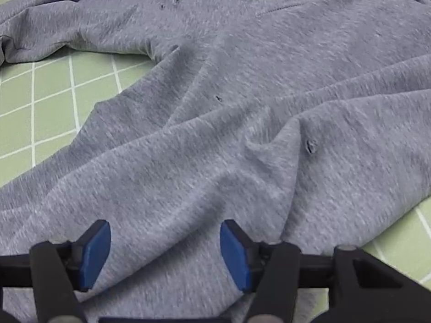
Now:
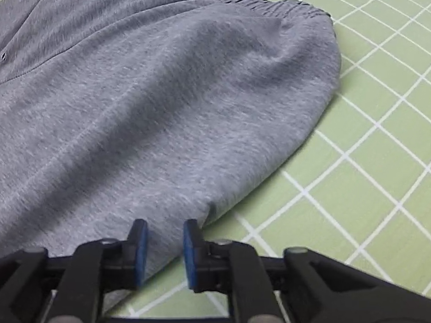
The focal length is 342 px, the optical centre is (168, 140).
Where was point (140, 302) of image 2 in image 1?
hidden
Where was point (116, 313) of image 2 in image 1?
out of view
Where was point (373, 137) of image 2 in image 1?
out of view
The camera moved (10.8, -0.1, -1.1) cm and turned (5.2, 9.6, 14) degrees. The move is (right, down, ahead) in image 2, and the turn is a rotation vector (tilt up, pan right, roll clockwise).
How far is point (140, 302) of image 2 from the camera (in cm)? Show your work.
Same point in image 1: hidden, so can't triangulate
Estimated depth: about 16.3 cm
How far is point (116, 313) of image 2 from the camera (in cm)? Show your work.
Same point in image 1: out of view, so can't triangulate
Estimated depth: about 16.1 cm
